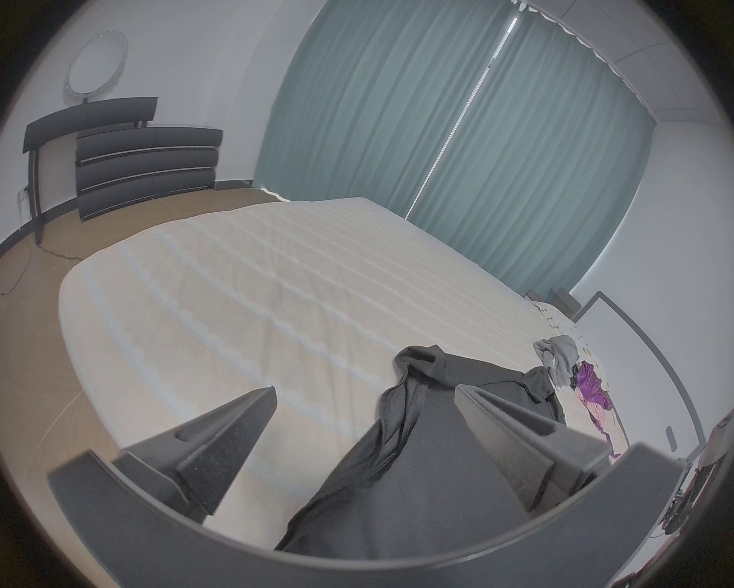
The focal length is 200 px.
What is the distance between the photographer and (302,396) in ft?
0.65

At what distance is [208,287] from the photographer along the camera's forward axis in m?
0.24

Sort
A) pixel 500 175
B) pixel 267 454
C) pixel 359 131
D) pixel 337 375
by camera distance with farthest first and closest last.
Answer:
pixel 359 131, pixel 500 175, pixel 337 375, pixel 267 454

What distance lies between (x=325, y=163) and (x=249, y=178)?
94.4 centimetres

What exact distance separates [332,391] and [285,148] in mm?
2175

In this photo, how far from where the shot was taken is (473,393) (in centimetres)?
8.0

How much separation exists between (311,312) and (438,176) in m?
1.52

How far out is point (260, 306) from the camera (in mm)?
264

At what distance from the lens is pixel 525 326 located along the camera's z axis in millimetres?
739

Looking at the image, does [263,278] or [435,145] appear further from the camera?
[435,145]

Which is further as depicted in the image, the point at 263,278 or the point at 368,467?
the point at 263,278

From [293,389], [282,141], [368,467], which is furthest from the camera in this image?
[282,141]

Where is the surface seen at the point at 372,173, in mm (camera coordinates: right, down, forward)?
(48, -990, 1477)

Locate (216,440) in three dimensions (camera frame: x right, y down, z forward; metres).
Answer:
(-0.047, 0.046, 0.044)

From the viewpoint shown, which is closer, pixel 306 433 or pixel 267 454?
pixel 267 454

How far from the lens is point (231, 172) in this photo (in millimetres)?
1535

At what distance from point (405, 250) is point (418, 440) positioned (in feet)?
2.08

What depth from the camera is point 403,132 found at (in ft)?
4.10

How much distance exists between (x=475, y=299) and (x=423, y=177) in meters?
1.15

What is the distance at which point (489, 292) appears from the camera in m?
0.86

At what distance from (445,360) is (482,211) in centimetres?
147.7

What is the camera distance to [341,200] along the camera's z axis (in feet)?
3.30

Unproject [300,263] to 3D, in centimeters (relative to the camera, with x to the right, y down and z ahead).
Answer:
(-13.3, -6.0, 38.6)
